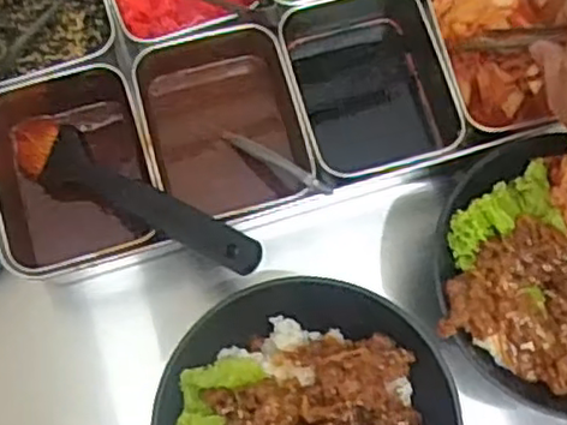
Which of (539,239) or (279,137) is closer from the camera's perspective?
(539,239)

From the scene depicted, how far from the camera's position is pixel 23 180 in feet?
1.822

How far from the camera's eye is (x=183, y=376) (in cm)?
48.2

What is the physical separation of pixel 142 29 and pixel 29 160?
12.7 centimetres

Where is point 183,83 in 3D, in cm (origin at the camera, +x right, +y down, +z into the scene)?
(-7.2, -9.3, 57.0)

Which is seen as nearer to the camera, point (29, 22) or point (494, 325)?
point (494, 325)

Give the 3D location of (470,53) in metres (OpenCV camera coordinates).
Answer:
(0.135, -0.115, 0.582)

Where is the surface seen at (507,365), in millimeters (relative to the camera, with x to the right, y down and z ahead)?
(141, 96, 506)

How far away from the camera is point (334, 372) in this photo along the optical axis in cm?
49.8

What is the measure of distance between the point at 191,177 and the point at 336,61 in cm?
21.9

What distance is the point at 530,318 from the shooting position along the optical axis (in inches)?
19.80

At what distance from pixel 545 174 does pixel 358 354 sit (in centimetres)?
17.3

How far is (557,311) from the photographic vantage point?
514 mm

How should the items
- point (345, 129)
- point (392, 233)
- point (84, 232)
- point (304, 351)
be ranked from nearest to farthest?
point (304, 351) → point (84, 232) → point (392, 233) → point (345, 129)

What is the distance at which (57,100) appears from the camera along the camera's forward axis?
0.577 meters

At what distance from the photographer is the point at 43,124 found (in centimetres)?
55.7

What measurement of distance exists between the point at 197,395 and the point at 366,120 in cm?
34.7

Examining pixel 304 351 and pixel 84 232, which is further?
pixel 84 232

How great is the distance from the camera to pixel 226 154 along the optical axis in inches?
22.78

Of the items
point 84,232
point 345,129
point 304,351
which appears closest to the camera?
point 304,351

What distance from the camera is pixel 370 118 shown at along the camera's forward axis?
29.20 inches

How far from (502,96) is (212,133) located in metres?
0.215

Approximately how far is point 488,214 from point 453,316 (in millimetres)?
74
